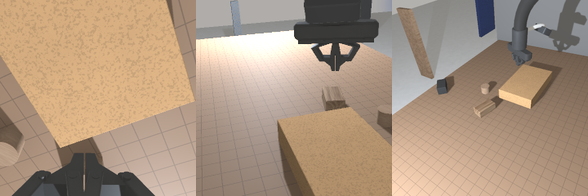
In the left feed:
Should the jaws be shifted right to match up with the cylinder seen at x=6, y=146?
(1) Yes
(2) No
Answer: 2
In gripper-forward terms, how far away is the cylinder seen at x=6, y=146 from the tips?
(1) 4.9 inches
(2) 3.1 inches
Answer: 1
